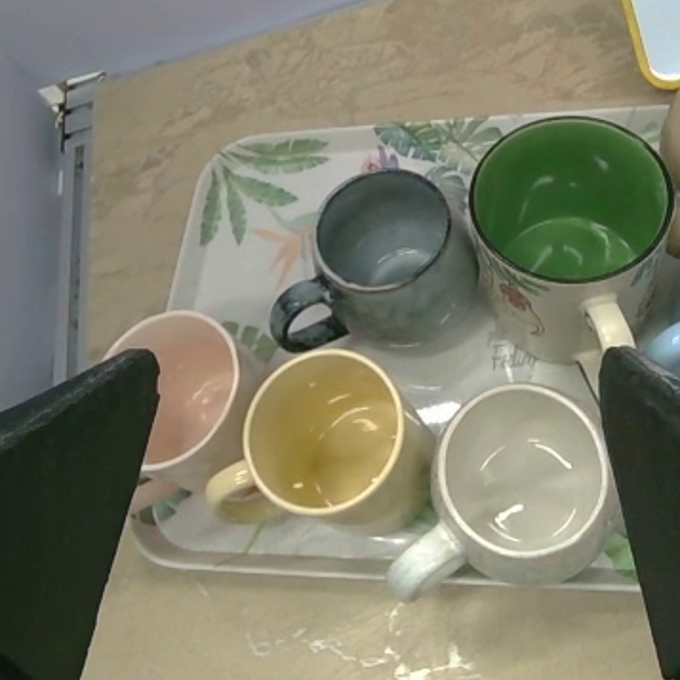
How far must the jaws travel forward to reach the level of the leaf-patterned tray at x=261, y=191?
Roughly 0.32 m ahead of the tips.
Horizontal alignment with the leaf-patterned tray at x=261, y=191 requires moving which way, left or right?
It's left for the leaf-patterned tray at x=261, y=191.
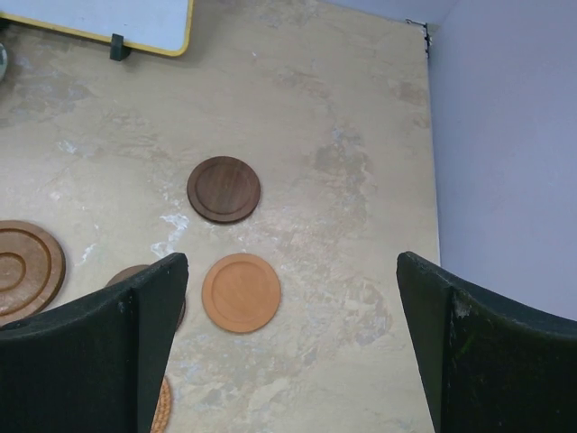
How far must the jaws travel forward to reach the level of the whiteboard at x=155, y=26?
Roughly 0.40 m ahead of the tips.
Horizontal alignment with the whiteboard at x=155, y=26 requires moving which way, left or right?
It's left for the whiteboard at x=155, y=26.
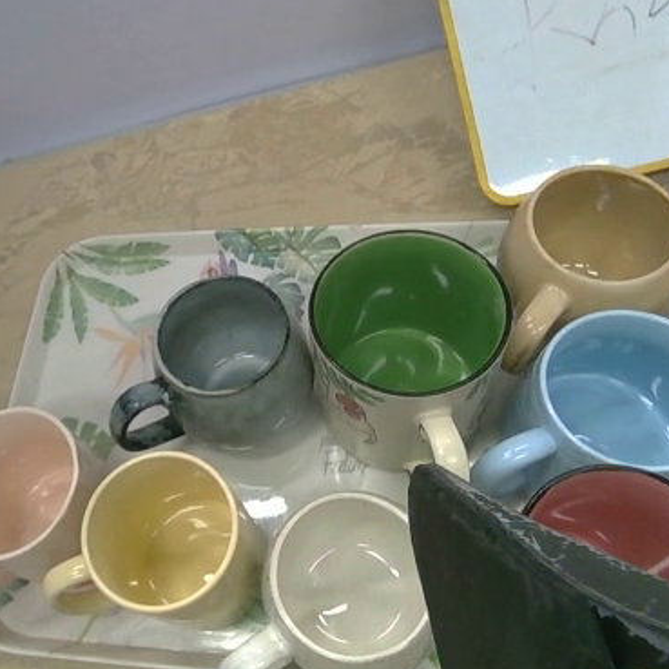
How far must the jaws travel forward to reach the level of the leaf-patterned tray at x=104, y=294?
Roughly 0.33 m ahead of the tips.
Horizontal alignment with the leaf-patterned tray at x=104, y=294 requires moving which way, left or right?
It's left for the leaf-patterned tray at x=104, y=294.
